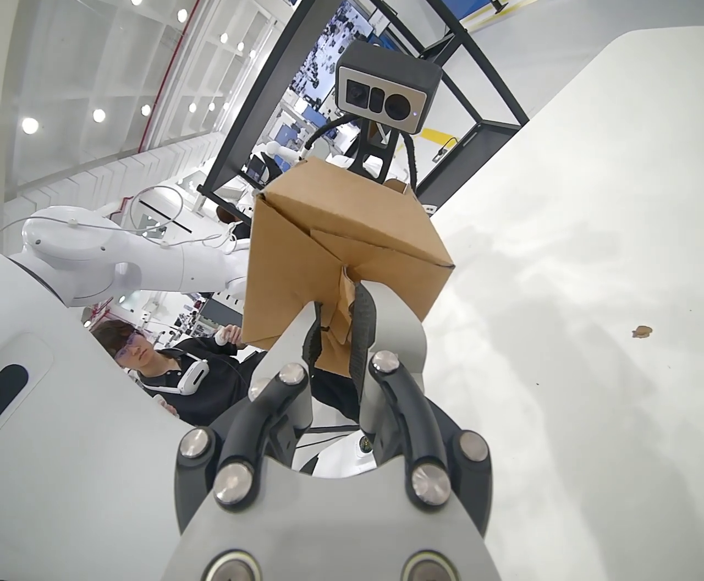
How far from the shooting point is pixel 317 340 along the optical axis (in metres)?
0.111

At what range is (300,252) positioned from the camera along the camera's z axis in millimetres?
123

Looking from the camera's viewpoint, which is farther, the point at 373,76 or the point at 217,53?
the point at 217,53

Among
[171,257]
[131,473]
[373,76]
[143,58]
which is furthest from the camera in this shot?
[143,58]

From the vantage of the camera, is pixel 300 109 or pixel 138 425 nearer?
pixel 138 425

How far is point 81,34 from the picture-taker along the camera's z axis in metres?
2.517

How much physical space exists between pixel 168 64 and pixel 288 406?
19.774 ft

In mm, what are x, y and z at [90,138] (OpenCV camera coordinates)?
(-3599, -2108, 3523)

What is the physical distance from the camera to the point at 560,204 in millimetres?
325

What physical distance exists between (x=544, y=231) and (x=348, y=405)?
82.5 cm

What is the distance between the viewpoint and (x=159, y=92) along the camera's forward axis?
4170 millimetres

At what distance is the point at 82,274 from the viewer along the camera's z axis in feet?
1.170

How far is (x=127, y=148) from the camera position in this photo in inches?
167.38

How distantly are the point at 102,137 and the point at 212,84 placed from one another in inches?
75.78

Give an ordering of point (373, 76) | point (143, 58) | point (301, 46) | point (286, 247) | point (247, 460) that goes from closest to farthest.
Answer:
point (247, 460)
point (286, 247)
point (373, 76)
point (301, 46)
point (143, 58)

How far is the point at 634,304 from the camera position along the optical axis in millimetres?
215

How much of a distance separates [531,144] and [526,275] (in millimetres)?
260

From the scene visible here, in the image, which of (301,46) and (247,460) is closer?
(247,460)

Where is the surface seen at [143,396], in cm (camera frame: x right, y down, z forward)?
(-24.7, 13.4, 32.2)

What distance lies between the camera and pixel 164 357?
37.52 inches

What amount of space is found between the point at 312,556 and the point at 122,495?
34.8 centimetres

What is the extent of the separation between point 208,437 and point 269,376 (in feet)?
0.073

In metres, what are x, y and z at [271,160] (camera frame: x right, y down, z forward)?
(-0.546, -0.938, 1.974)
